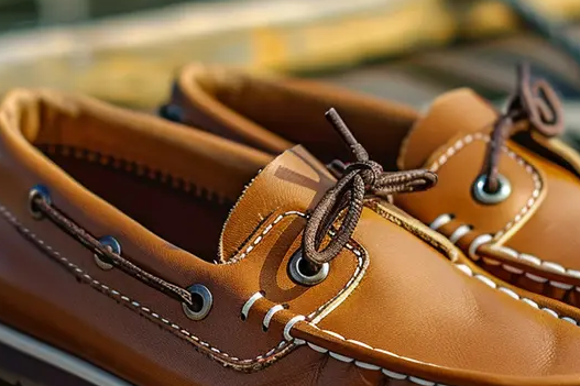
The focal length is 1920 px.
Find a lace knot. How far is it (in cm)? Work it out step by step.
Position in the image: (352, 197)
Edges: (305, 260), (378, 163)
Apparent size = sqrt((378 - 305)^2 + (260 - 163)^2) = 121 px
Actual size ≈ 4.0 cm
Distance from the camera = focal length * actual size / apparent size = 1920 * 4.0 / 121 = 63.5 cm
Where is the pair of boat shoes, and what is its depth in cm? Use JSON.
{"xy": [361, 296], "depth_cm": 63.3}
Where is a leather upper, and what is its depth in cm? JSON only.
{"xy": [267, 327], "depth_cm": 62.9}
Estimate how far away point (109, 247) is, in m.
0.661
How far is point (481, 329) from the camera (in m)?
0.629
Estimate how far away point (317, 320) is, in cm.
62.8
